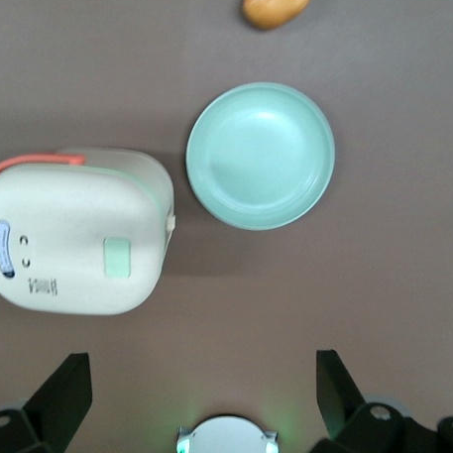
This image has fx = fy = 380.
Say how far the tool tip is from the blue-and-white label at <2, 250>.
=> 32.0 cm
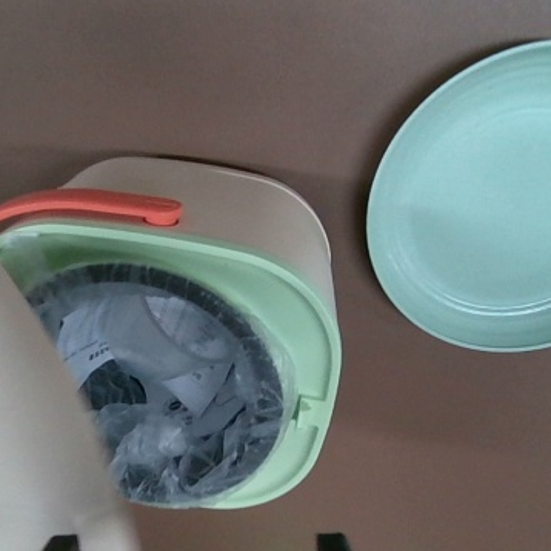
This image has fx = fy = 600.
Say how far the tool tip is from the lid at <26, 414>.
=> 7.0 cm
